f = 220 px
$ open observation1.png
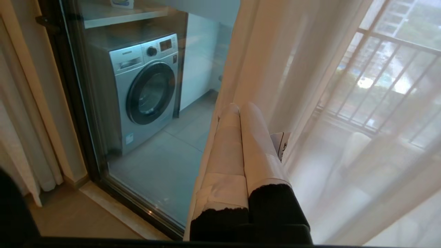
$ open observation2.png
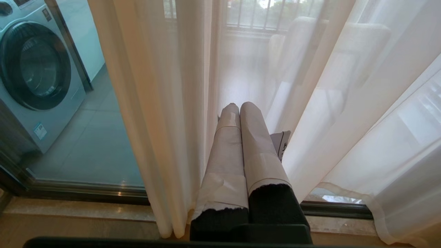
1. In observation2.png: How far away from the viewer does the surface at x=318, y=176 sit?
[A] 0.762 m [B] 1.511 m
[A] 0.762 m
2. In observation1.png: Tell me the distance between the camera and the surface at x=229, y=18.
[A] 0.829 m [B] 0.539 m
[B] 0.539 m
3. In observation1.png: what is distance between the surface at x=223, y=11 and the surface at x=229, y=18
0.025 m
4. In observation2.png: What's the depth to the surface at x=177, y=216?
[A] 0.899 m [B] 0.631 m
[A] 0.899 m
